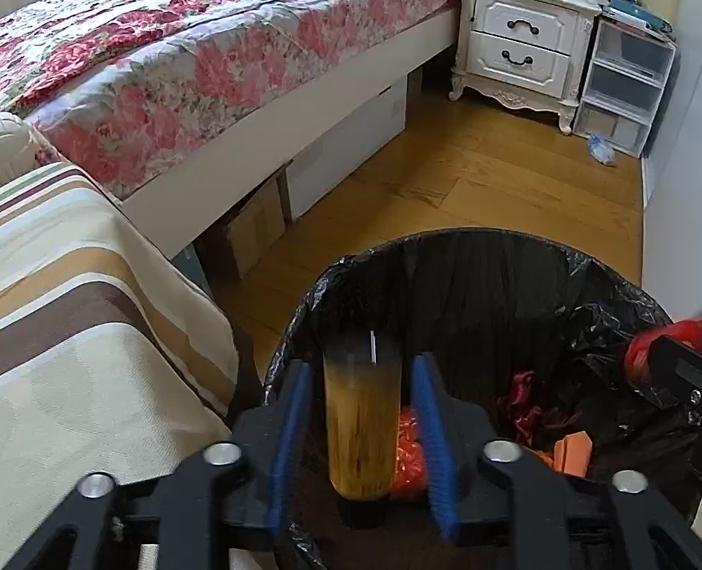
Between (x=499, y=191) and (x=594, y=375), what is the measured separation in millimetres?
1064

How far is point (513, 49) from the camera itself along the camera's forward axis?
1.349 m

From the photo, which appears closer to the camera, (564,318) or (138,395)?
(138,395)

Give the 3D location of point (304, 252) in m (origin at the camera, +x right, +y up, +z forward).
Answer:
(-0.115, 0.081, 1.065)

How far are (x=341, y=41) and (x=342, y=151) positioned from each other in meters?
0.356

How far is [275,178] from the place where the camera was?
977mm

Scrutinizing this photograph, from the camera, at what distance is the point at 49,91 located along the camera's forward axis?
0.422 m

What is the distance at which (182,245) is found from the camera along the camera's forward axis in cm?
73.6

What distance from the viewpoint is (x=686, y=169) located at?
0.798m

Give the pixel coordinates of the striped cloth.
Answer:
(6, 328)

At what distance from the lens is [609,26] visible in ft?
3.703

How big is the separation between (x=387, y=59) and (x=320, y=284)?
3.523ft

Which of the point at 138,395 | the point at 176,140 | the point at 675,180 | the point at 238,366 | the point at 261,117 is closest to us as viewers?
the point at 138,395

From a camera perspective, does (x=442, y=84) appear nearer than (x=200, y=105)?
No

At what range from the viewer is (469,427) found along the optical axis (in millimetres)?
87

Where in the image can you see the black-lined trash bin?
[600,279]

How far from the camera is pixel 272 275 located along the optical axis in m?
1.013

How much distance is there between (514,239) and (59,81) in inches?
22.53

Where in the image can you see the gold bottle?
(360,419)

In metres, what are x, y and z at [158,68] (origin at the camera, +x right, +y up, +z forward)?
(-0.284, 0.313, 0.525)
